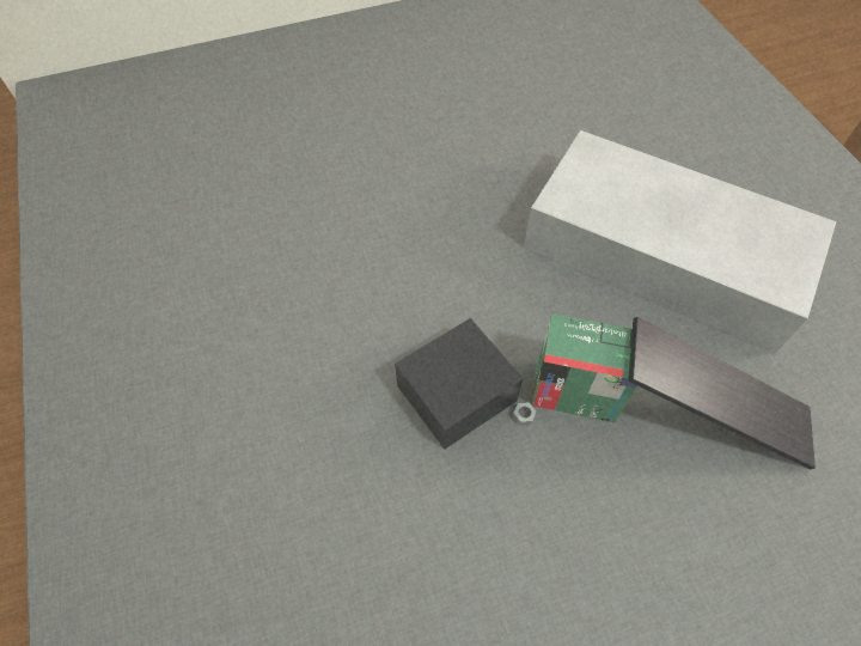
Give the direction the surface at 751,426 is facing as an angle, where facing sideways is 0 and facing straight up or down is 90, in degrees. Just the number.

63

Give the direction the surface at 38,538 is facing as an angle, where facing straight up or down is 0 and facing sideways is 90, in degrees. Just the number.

0

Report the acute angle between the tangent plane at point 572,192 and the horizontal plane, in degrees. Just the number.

0

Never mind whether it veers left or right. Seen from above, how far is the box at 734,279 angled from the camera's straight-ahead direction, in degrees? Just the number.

60

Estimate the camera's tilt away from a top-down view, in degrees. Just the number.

32

